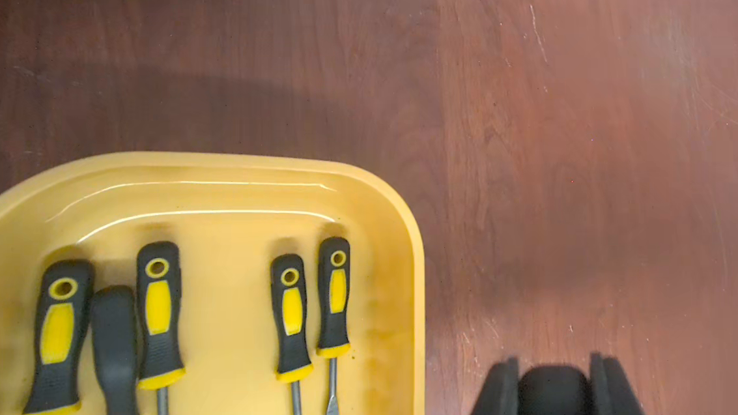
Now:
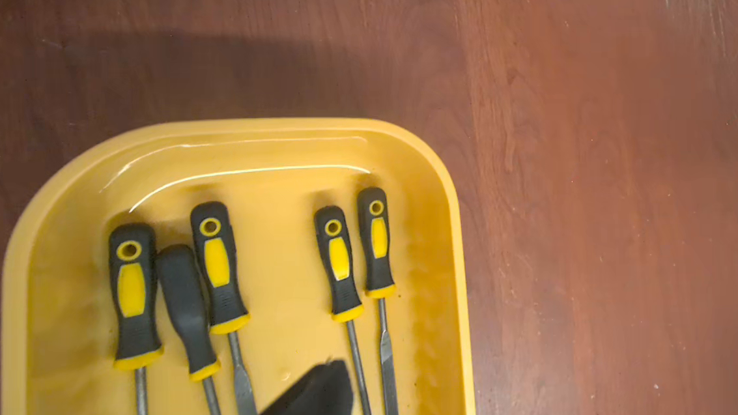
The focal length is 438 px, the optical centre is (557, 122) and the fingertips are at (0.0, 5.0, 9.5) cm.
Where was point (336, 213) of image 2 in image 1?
[295, 261]
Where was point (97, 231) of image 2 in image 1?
[31, 265]
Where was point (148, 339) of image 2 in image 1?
[65, 392]
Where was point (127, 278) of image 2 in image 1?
[54, 319]
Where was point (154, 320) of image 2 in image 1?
[76, 369]
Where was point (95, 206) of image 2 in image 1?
[34, 238]
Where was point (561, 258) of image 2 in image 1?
[529, 325]
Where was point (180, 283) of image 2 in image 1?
[113, 328]
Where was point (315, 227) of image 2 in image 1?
[271, 275]
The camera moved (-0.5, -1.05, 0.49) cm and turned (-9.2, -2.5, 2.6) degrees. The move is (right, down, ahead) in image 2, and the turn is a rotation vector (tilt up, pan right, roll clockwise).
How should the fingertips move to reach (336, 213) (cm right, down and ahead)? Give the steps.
Match in image 1: (295, 261)
Lens distortion: small, but non-square pixels can throw off triangulation
Depth ~ 25.3 cm
Right of the camera ~ -12.8 cm
Down from the camera ~ 4.9 cm
Offset = (right, down, depth) - fingertips = (-12.8, 4.9, 25.3) - (0.0, 5.0, 9.5) = (-12.8, -0.1, 15.8) cm
Between the fingers? no
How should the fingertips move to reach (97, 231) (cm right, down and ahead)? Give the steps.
Match in image 1: (31, 265)
Lens distortion: small
Without the rotation = (31, 265) rotated by (9.2, 2.5, -2.6) degrees = (100, 207)
Shift in y = 207 - 231 = -24 px
Pixels from centre = 207 - 122 = 85 px
Depth = (focal length * move down - pixels from centre * move ahead) / shift = (438 * (-1.05) - 85 * 0.49) / (-24) = (-459.9 - 41.65) / (-24) = -501.55 / (-24) = 20.9 cm
Right of the camera ~ -22.1 cm
Down from the camera ~ 4.9 cm
Offset = (right, down, depth) - fingertips = (-22.1, 4.9, 20.9) - (0.0, 5.0, 9.5) = (-22.1, -0.1, 11.4) cm
Between the fingers? no
